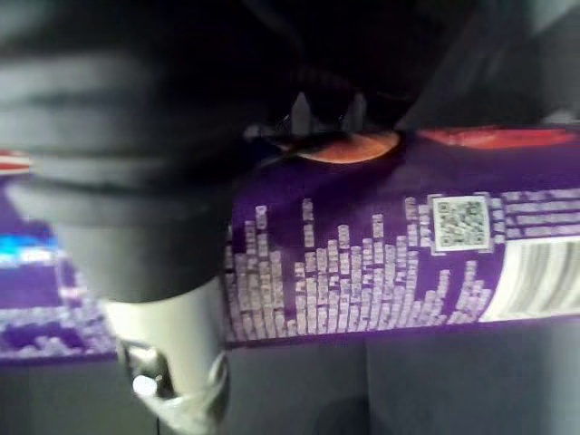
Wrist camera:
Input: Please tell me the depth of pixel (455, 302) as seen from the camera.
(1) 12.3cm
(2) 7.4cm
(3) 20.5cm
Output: (2) 7.4cm
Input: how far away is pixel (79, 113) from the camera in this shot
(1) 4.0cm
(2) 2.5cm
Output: (1) 4.0cm
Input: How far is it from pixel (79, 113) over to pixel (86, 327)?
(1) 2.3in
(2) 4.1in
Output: (1) 2.3in
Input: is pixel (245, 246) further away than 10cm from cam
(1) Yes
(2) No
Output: (2) No
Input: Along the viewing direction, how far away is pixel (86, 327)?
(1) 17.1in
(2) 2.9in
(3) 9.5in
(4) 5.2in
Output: (2) 2.9in
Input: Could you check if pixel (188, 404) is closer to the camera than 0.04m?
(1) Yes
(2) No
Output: (2) No
